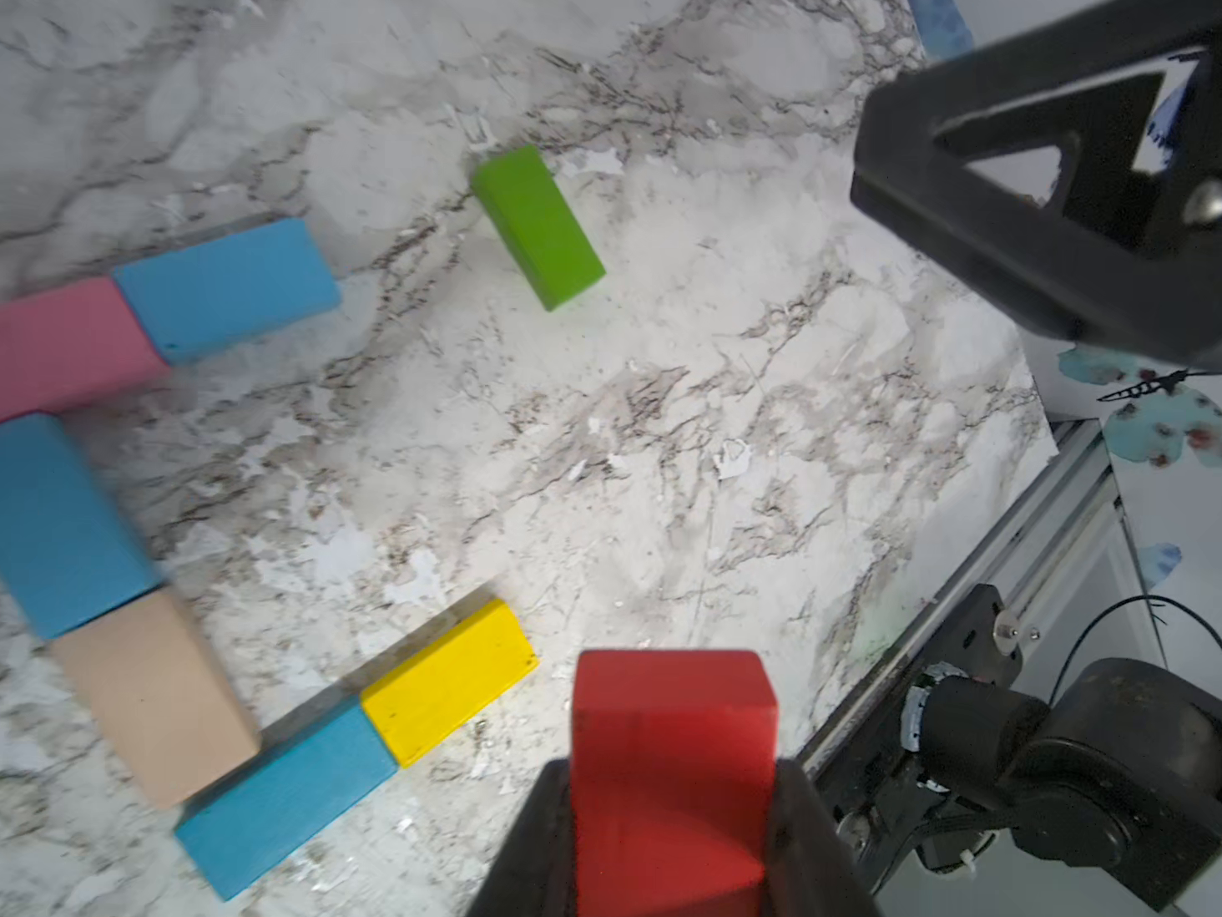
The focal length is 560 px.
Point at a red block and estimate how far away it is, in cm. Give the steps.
Pixel: (677, 714)
Edge pixels: (572, 803), (770, 803)
Size in pixels = 770 − 572 = 198 px
Physical size ≈ 2.7 cm
Distance from the camera = focal length × physical size ÷ size in pixels = 560 × 2.7 ÷ 198 = 7.6 cm
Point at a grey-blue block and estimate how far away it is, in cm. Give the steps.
Pixel: (254, 818)
Edge pixels: (258, 757), (314, 834)
Size in pixels = √((314 − 258)² + (834 − 757)²) = 95 px
Physical size ≈ 3.2 cm
Distance from the camera = focal length × physical size ÷ size in pixels = 560 × 3.2 ÷ 95 = 18.9 cm
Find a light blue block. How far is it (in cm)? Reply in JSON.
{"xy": [209, 296], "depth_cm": 18.9}
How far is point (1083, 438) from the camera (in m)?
0.505
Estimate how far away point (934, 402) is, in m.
0.402
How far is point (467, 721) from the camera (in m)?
0.238
